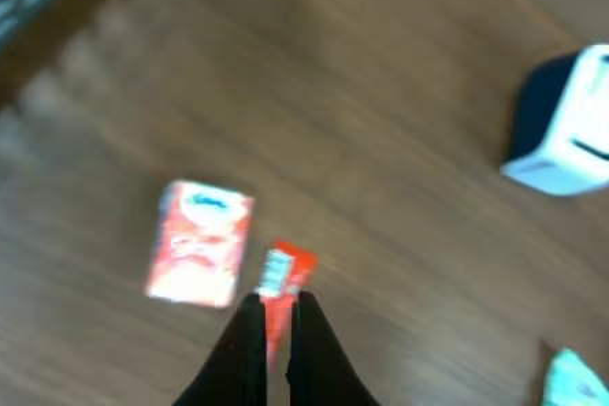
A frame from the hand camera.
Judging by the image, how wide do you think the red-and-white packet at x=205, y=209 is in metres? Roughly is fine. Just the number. 0.06
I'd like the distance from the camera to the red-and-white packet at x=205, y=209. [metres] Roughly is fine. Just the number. 0.29
